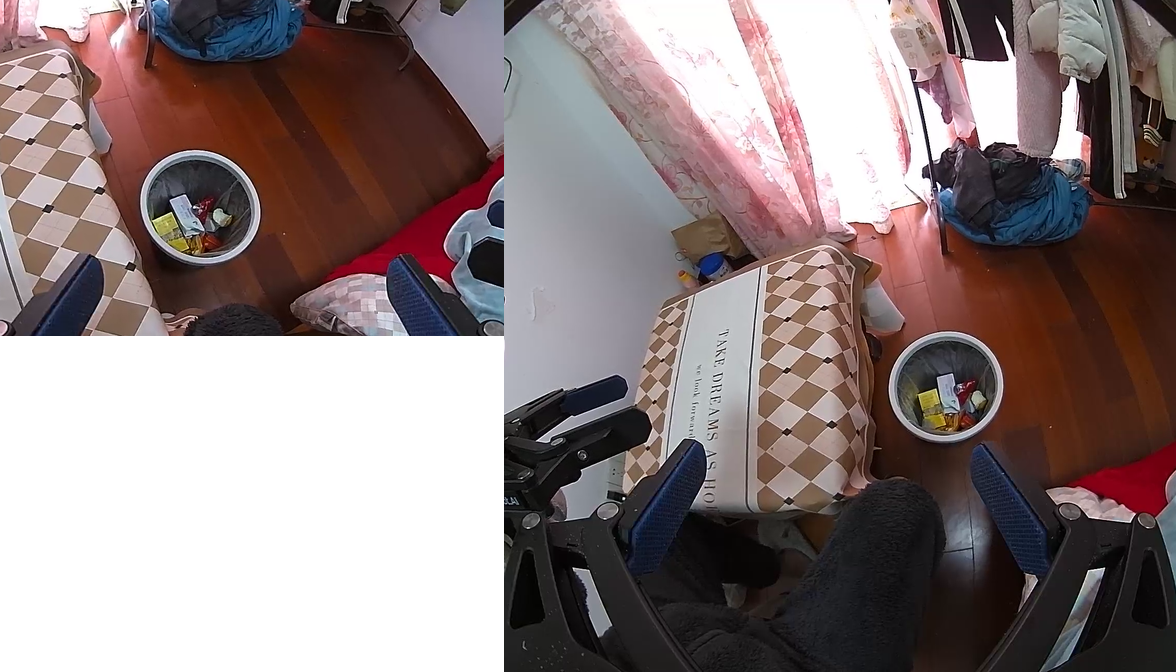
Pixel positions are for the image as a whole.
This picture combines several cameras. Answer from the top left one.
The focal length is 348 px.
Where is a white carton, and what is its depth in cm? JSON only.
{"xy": [184, 210], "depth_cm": 82.4}
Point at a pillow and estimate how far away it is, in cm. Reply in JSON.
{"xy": [370, 314], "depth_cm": 49.6}
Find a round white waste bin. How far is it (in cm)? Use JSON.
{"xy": [201, 158], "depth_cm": 74.8}
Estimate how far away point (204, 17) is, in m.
1.064
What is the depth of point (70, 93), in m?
0.534
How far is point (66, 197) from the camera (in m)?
0.444
